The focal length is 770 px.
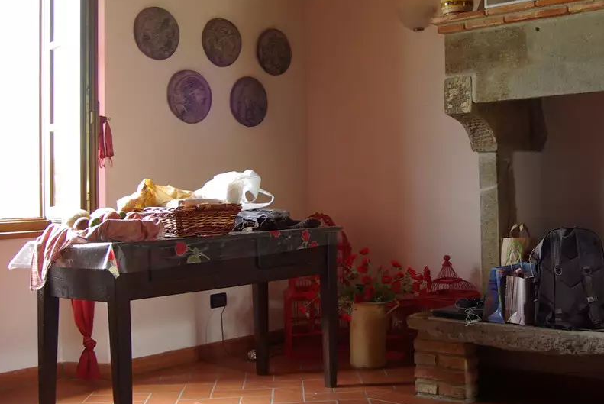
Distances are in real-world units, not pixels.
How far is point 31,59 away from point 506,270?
10.5 feet

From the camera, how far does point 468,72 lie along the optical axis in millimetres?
3987

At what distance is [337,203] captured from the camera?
5.71 metres

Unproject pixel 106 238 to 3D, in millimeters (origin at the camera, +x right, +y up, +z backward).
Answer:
(-806, -149, -3346)

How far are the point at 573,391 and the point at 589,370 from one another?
5.8 inches

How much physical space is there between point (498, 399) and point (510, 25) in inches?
75.9

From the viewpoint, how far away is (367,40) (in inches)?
215

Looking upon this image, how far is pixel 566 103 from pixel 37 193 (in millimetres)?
3266

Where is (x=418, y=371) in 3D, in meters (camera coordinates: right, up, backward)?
(0.61, -0.88, -4.01)

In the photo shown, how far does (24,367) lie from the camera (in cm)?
453

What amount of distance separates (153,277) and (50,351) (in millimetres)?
668

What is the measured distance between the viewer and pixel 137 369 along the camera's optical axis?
481 cm

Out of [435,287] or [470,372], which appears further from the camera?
[435,287]

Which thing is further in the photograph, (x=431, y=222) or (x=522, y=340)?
(x=431, y=222)

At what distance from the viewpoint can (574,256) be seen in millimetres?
3489

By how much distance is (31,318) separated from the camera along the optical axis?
4.54m

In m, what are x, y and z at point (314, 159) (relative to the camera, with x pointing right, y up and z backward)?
(0.10, 0.33, -5.87)

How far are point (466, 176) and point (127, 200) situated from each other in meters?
2.23

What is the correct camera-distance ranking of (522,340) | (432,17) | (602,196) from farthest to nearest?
1. (432,17)
2. (602,196)
3. (522,340)

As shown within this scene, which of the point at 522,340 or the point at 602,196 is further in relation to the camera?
the point at 602,196

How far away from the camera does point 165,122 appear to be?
5.00 meters

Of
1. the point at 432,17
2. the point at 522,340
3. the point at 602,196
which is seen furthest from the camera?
the point at 432,17

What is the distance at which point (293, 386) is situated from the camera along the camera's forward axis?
171 inches
